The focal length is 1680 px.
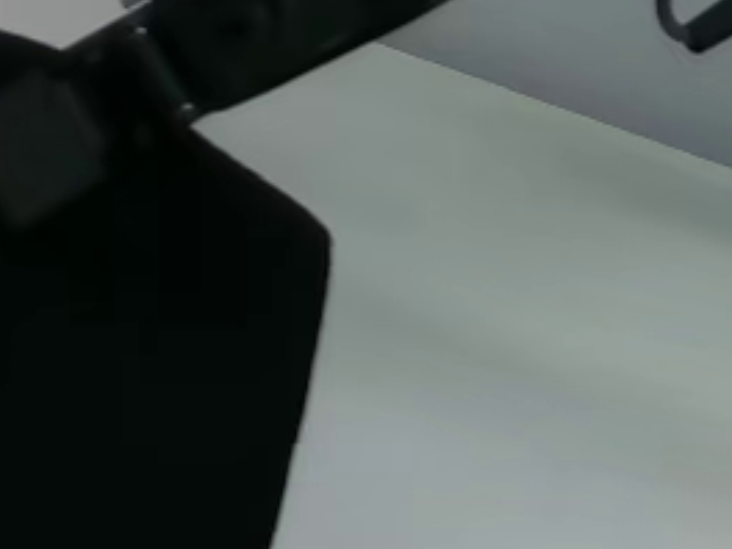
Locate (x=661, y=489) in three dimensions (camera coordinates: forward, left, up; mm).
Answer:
(490, -86, -62)

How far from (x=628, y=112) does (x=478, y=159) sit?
133mm

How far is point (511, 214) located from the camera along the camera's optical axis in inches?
25.36

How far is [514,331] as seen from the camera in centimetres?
55.7

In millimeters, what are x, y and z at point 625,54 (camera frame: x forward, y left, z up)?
(784, -121, 103)

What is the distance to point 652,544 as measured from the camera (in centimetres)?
46.2

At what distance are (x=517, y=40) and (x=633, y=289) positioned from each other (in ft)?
0.707

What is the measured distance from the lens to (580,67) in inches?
31.14

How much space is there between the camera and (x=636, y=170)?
2.384ft

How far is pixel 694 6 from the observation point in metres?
0.768

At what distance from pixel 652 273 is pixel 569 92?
185 mm

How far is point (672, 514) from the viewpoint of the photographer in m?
0.480

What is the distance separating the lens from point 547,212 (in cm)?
65.7

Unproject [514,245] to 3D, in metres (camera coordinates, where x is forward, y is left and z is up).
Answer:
(0.621, -0.055, 0.011)

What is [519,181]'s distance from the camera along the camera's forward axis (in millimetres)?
679
